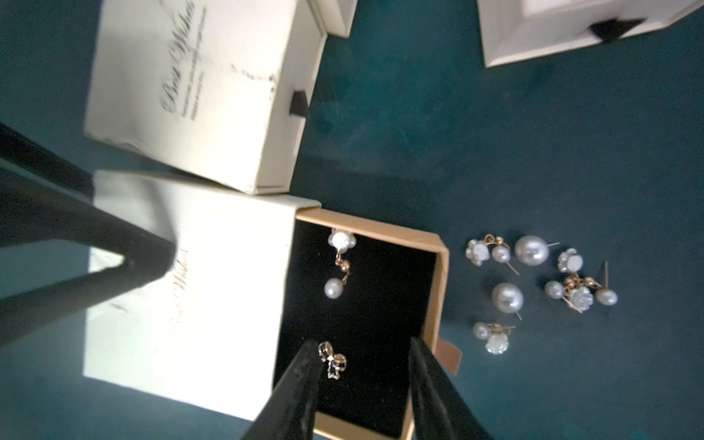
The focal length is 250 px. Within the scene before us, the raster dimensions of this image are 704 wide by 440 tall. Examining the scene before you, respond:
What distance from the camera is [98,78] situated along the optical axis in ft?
0.34

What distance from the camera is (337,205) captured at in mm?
135

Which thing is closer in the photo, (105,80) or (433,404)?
(433,404)

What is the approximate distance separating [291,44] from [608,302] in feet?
0.61

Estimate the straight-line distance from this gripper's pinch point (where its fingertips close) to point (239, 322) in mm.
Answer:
53

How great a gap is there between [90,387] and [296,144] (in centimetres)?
19.8

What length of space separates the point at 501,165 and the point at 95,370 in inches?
8.63

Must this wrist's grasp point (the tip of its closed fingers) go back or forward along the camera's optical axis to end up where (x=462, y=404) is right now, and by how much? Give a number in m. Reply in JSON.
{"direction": "back", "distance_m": 0.036}

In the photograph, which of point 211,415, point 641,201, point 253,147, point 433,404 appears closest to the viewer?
point 433,404

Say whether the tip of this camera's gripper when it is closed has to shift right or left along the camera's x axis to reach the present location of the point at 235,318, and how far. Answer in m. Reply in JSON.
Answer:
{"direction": "left", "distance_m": 0.052}

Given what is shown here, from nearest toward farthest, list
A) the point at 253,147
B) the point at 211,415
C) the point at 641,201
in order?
the point at 253,147, the point at 641,201, the point at 211,415

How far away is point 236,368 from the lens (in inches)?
4.33

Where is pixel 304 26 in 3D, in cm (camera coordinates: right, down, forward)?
(-2.1, -7.5, 10.4)

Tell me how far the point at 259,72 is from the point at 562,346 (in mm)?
191

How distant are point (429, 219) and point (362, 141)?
5.2 centimetres

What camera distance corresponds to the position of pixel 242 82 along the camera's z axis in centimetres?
9.8

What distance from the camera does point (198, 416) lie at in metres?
0.15

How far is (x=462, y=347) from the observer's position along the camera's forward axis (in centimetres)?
13.5

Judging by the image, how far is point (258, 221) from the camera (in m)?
0.10

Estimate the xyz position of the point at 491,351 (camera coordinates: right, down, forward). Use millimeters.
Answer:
(73, 67, 131)

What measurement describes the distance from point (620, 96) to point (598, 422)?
0.16m

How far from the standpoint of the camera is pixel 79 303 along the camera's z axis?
8.5 centimetres

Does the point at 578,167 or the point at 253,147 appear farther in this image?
the point at 578,167

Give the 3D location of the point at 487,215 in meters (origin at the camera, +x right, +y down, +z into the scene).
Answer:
(0.070, -0.001, 0.128)

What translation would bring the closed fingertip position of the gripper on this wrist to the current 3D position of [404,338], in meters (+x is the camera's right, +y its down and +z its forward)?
(0.024, 0.005, 0.025)

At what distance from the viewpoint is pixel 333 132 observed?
0.433 feet
